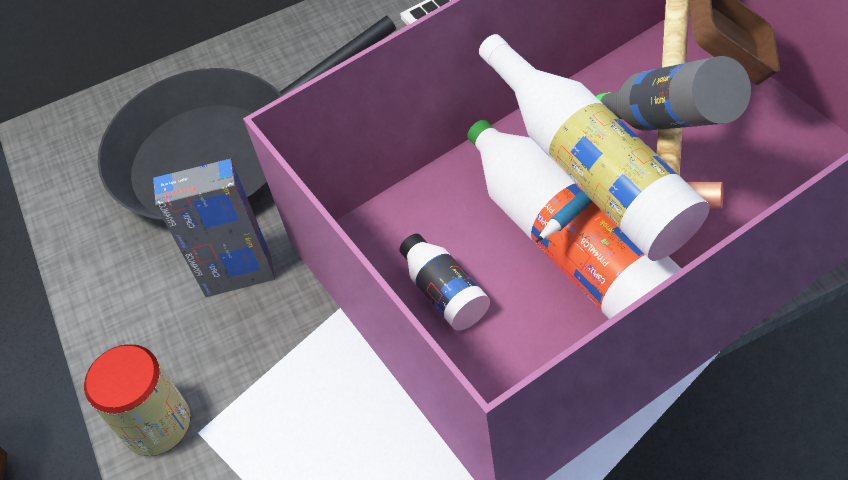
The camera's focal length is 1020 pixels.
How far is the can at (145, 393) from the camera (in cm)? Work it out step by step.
Physical span ≈ 7.1 cm
Opposite edges: (109, 424), (167, 375)
Span in the image = √((167 − 109)² + (424 − 375)²) = 76 px
Depth = focal length × physical span / span in the image = 1020 × 7.1 / 76 = 95.3 cm
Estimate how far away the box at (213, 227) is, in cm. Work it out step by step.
Physical span ≈ 8.7 cm
Opposite edges: (177, 243), (252, 212)
Span in the image = √((252 − 177)² + (243 − 212)²) = 81 px
Depth = focal length × physical span / span in the image = 1020 × 8.7 / 81 = 109.6 cm
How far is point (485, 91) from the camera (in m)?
1.20
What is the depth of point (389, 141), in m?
1.15
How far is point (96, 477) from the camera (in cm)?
203.8
